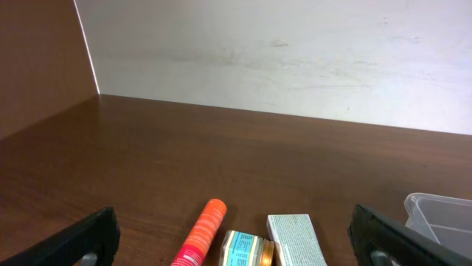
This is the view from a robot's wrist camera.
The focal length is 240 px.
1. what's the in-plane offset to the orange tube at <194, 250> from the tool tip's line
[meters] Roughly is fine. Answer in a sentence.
In the wrist camera view, aligning the jaws with the orange tube at <194, 250> takes a move of 0.04 metres left and 0.14 metres down.
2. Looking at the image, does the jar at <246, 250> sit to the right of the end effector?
Yes.
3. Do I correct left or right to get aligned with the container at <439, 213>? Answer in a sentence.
Relative to the gripper, the container at <439, 213> is on the right.
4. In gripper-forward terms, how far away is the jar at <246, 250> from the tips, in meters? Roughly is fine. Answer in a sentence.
The along-axis distance from the fingertips to the jar at <246, 250> works out to 0.09 metres.
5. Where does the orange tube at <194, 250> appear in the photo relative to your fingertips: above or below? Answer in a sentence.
In the photo, the orange tube at <194, 250> is below the fingertips.
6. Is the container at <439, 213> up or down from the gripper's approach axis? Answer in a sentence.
For pointing at the container at <439, 213>, the required vertical shift in gripper coordinates is down.
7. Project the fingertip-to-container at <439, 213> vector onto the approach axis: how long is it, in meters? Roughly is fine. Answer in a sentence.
The fingertips would draw level with the container at <439, 213> after a forward move of 0.14 metres.
